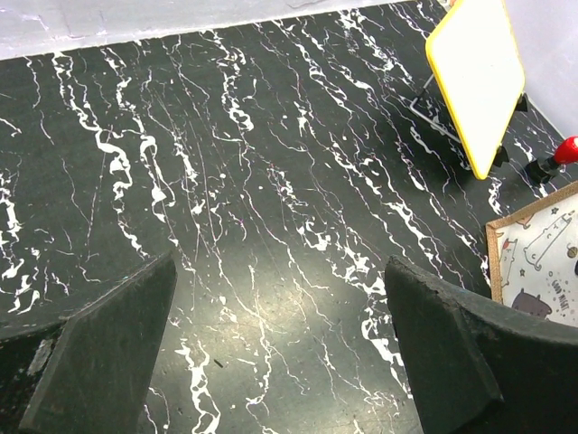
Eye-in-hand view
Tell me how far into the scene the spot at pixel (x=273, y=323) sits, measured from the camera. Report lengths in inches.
I'd estimate 14.6 in.
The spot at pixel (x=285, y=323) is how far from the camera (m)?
It's roughly 0.375 m from the lens.
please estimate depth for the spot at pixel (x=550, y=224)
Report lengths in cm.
Roughly 39.6 cm from the viewpoint.
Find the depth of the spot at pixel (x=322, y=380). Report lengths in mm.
Somewhere near 357 mm.
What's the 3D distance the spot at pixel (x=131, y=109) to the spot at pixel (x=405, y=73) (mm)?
About 448 mm, straight-line.
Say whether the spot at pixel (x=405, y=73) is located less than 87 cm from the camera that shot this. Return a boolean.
True
